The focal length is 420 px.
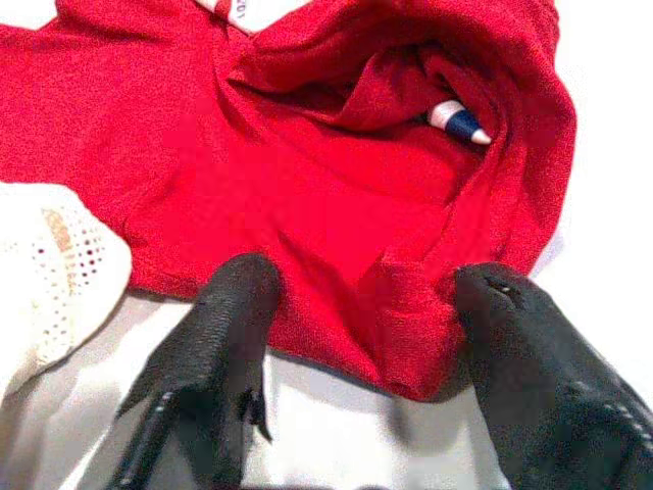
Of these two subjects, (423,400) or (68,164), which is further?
(68,164)

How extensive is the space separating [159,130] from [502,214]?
12.4cm

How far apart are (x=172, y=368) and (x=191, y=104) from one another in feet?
0.424

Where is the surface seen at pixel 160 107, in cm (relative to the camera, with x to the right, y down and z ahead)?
(-6.7, -5.6, 16.5)

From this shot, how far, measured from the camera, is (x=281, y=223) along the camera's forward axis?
12.1cm

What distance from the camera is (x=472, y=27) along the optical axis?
0.106 m

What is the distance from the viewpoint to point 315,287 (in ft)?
0.360

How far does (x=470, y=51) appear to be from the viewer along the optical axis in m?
0.114

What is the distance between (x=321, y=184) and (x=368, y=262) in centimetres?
3.6

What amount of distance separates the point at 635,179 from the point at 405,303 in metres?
0.090

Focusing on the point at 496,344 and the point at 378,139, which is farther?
the point at 378,139

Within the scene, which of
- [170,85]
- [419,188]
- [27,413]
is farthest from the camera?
[170,85]

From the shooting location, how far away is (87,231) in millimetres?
112

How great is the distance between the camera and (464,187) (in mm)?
118

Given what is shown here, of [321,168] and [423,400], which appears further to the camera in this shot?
[321,168]

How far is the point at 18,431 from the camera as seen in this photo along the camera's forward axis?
10.0cm

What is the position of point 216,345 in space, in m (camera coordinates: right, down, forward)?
(-0.018, 0.016, 0.067)

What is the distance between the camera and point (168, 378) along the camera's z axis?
0.061 metres

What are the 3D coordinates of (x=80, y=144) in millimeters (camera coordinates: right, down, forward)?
(-91, -38, 151)

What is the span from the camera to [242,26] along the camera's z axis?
0.623 ft

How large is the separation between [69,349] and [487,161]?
0.124m

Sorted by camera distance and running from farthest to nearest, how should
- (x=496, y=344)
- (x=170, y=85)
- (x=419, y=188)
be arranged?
1. (x=170, y=85)
2. (x=419, y=188)
3. (x=496, y=344)

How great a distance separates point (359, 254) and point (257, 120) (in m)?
0.070
